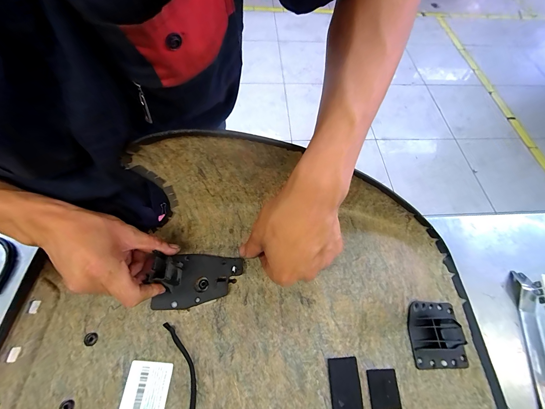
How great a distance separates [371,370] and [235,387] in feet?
0.517

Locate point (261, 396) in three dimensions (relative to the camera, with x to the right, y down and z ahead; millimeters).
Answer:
(-12, 203, 256)

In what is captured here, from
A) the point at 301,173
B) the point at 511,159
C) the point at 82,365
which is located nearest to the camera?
the point at 301,173

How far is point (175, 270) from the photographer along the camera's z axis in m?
0.301

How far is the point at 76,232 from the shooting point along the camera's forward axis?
24.9cm

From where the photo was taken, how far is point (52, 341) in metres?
0.283

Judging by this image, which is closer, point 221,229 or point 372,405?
point 372,405

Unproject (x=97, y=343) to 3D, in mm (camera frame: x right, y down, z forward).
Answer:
(-209, 166, 290)

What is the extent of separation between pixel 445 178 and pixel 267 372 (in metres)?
1.570

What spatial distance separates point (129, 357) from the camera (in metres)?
0.286

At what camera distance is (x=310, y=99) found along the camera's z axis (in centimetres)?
175.0

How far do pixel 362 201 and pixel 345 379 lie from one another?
21.4 centimetres

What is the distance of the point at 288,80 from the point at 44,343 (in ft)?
6.768

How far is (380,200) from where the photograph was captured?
33.3 centimetres

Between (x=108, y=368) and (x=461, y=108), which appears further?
(x=461, y=108)

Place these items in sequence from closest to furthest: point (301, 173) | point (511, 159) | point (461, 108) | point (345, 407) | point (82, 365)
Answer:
point (301, 173), point (345, 407), point (82, 365), point (511, 159), point (461, 108)

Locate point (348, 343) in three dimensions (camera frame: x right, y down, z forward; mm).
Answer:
(88, 163, 284)

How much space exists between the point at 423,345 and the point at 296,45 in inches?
87.49

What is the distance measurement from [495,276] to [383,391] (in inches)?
10.35

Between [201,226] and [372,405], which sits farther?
[201,226]

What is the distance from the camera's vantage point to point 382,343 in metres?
0.303

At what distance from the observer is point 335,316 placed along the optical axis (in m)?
0.290

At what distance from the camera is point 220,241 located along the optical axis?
1.158ft
